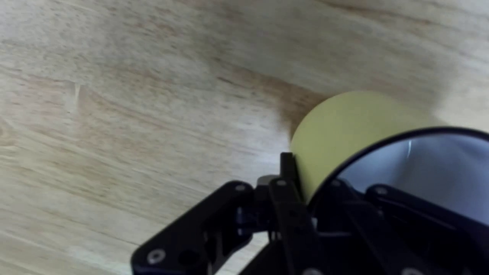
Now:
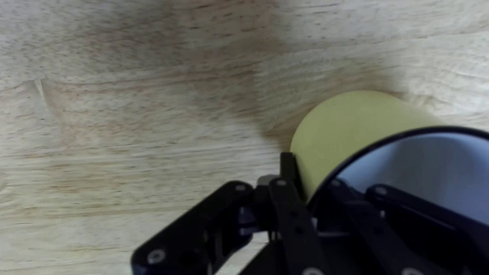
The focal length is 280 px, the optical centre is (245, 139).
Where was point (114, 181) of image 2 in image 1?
[108, 180]
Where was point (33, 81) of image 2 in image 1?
[73, 83]
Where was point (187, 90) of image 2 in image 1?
[198, 145]
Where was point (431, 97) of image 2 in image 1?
hidden
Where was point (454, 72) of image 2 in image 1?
hidden
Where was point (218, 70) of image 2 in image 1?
[229, 142]
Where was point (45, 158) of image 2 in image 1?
[57, 140]
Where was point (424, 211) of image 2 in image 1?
on the gripper
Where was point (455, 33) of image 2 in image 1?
hidden
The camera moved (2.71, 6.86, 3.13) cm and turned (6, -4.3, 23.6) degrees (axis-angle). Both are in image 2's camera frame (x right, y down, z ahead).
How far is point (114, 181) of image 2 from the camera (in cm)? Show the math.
In image 1: (108, 180)
Lens distortion: small
Without the rotation = (108, 180) rotated by (-6, 4.3, -23.6) degrees = (162, 256)
Parallax in y = 256 - 181 = 75 px
Pixels from centre = 256 - 139 = 117 px
Depth = (focal length · move down - pixels from centre · move ahead) / parallax = (280 · 6.86 - 117 · 3.13) / 75 = (1920.8 - 366.21) / 75 = 1554.59 / 75 = 20.7 cm
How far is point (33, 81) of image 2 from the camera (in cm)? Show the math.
In image 1: (73, 83)
Lens distortion: small
Without the rotation = (73, 83) rotated by (-6, 4.3, -23.6) degrees = (99, 180)
Parallax in y = 180 - 81 = 99 px
Pixels from centre = 180 - 139 = 41 px
Depth = (focal length · move down - pixels from centre · move ahead) / parallax = (280 · 6.86 - 41 · 3.13) / 99 = (1920.8 - 128.33) / 99 = 1792.47 / 99 = 18.1 cm
